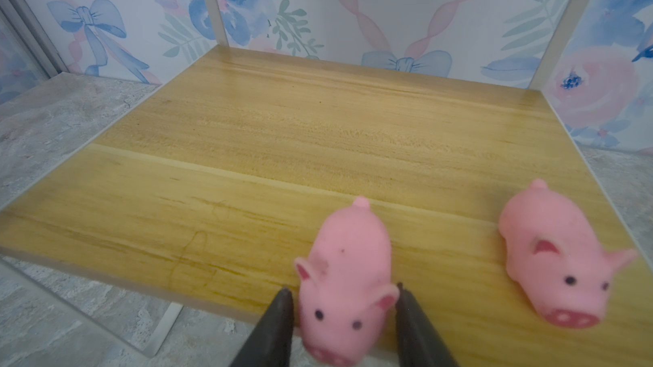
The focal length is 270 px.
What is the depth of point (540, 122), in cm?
19.2
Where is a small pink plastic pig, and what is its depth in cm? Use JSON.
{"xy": [562, 267], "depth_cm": 9.1}
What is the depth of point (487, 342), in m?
0.095
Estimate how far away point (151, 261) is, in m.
0.112
